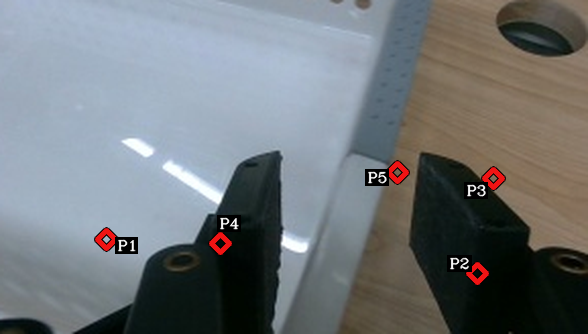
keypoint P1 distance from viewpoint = 7.5 inches
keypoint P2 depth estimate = 2.9 inches
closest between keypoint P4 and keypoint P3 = Keypoint P4
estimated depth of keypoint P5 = 7.9 inches
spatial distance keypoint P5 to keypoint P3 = 1.7 inches
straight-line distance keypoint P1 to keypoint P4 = 5.3 inches
